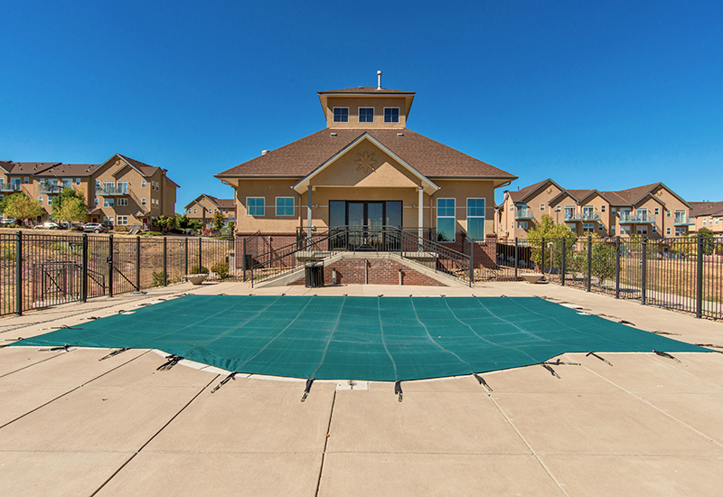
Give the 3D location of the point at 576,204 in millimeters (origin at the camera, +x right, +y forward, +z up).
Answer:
(33269, 53125, 6794)

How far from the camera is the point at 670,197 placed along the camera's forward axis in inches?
2266

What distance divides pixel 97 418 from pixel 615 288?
15.1 meters

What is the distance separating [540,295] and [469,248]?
6.74 metres

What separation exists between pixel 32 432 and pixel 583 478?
4909 mm

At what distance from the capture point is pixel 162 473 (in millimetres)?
2711

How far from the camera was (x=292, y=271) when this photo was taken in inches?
557

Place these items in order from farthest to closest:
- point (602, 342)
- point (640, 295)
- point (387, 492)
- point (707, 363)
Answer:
point (640, 295) > point (602, 342) > point (707, 363) > point (387, 492)

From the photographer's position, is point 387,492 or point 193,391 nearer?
point 387,492

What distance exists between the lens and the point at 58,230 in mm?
45844

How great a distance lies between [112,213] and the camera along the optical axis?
5697 centimetres

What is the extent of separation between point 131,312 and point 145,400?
5.22 m

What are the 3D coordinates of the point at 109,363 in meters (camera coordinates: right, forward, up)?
(-3.68, 5.01, -1.68)

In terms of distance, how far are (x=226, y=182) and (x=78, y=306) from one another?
33.1ft

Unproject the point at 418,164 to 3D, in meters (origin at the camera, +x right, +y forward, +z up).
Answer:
(3.08, 18.39, 4.49)

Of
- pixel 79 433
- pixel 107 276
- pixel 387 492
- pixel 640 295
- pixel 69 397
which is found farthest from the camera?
pixel 107 276

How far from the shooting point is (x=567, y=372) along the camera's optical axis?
4.77m

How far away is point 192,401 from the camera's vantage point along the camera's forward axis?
388 centimetres

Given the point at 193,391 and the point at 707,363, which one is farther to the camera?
the point at 707,363

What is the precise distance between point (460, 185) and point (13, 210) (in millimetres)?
68146

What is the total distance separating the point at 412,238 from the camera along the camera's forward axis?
1648 cm

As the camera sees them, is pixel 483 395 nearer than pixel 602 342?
Yes

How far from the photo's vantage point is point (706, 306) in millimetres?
10875
